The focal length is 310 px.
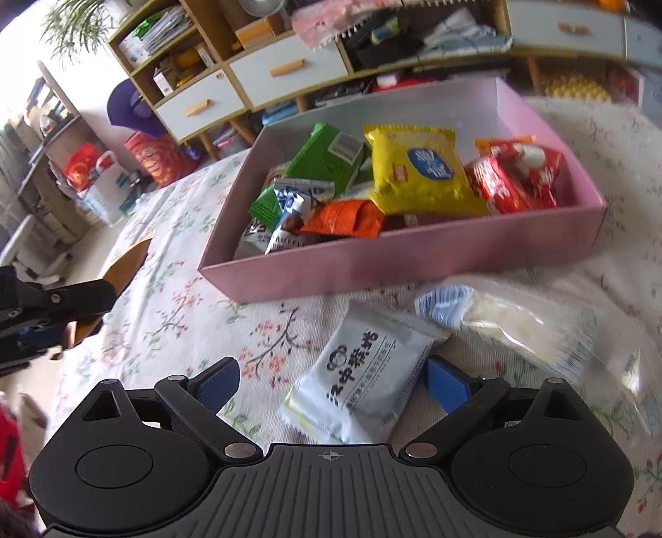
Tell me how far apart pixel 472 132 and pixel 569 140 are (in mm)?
98

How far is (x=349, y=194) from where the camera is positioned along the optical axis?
189 millimetres

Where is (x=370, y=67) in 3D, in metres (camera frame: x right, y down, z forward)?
(0.117, -0.676, 0.782)

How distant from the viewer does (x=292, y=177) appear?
0.192 m

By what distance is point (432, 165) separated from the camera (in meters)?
0.155

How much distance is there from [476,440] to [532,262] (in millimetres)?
136

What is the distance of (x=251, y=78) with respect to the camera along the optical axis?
2.754 feet

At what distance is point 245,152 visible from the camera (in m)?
0.373

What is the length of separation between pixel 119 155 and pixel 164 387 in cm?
189.5

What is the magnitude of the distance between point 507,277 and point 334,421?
0.405ft

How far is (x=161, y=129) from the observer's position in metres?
1.070

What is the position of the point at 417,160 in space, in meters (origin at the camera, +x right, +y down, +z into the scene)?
(0.047, -0.069, 0.157)

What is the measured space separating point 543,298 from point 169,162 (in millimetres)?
1509

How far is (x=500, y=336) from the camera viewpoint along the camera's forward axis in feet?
0.394

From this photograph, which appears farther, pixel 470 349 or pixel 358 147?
pixel 358 147

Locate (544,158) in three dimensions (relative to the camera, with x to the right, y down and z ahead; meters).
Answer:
(0.132, -0.079, 0.147)

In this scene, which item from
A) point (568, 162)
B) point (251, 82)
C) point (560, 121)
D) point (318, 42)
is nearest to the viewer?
point (568, 162)

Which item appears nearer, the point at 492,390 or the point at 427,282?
the point at 492,390

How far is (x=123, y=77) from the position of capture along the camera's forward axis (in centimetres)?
98.2

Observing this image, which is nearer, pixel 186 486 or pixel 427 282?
pixel 186 486

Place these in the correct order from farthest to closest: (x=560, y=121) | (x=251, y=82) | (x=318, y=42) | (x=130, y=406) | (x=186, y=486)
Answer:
(x=251, y=82), (x=318, y=42), (x=560, y=121), (x=130, y=406), (x=186, y=486)

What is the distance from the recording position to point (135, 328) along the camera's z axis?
0.258 meters

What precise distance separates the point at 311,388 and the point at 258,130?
3.968 feet
